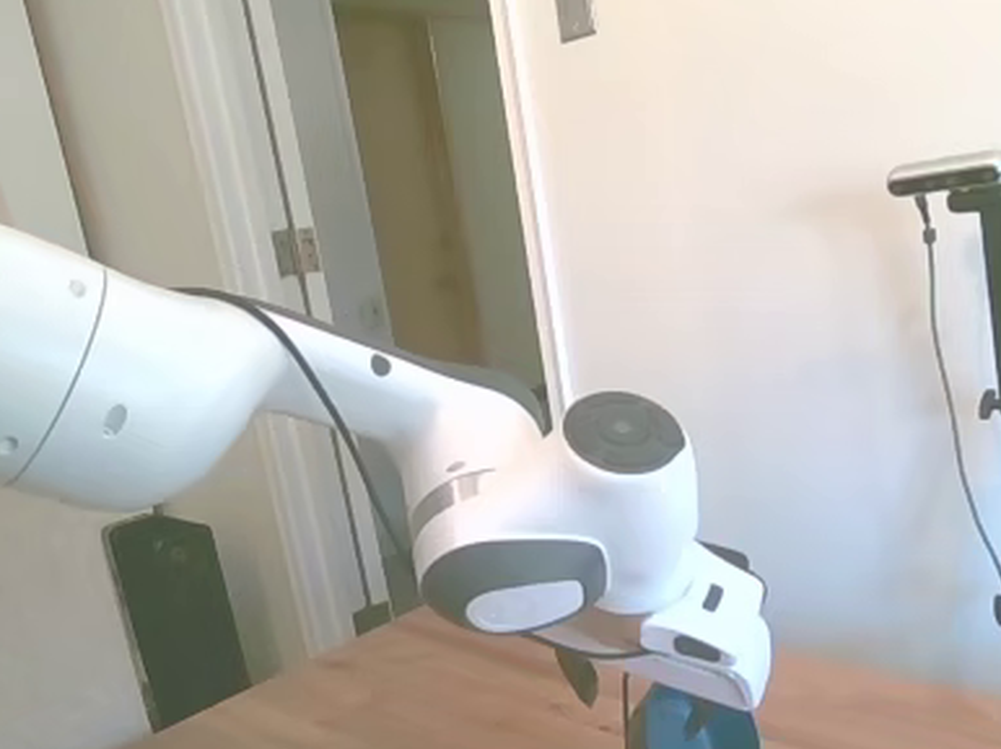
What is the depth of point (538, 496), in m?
0.57
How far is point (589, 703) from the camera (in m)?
0.83
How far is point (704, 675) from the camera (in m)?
0.71
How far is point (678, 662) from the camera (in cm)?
71.5
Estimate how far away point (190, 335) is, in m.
0.47
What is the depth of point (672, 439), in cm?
58.0
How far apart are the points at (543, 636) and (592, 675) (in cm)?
7.2
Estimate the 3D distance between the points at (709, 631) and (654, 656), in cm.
7.6
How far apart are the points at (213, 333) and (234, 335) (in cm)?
1.6
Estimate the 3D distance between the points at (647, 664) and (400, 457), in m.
0.23
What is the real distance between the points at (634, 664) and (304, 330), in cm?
33.5
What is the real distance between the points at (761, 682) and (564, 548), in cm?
20.6
